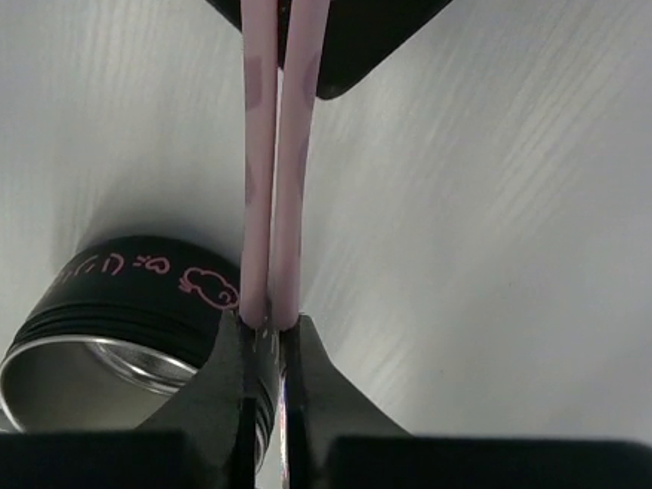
**Which is closer to the camera if you compare the spot at pixel (15, 281) and the spot at pixel (645, 28)? Answer in JSON.**
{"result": "spot at pixel (645, 28)"}

**Assess if the spot at pixel (52, 332) is at a larger distance from the camera than the spot at pixel (236, 260). Answer in JSON.**
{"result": false}

**From the camera's point of view, which is nearer: the spot at pixel (140, 272) or the spot at pixel (621, 52)? Answer in JSON.**
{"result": "spot at pixel (621, 52)"}

**Quick one: depth of the spot at pixel (493, 219) in mm? No need to be exact. Answer in JSON.**
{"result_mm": 234}

